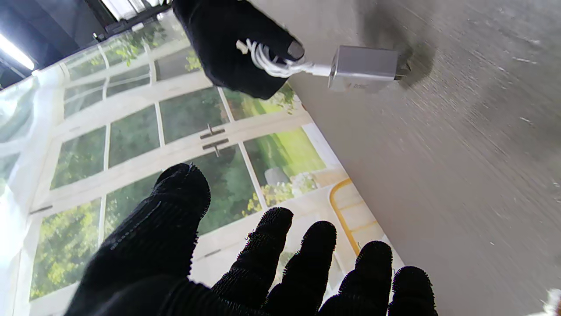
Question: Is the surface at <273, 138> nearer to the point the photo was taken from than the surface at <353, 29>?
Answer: no

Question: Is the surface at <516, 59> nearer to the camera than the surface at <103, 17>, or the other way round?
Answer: the surface at <516, 59>

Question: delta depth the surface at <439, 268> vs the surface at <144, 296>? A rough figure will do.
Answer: approx. 0.27m

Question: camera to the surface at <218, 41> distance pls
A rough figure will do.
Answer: approx. 0.23m

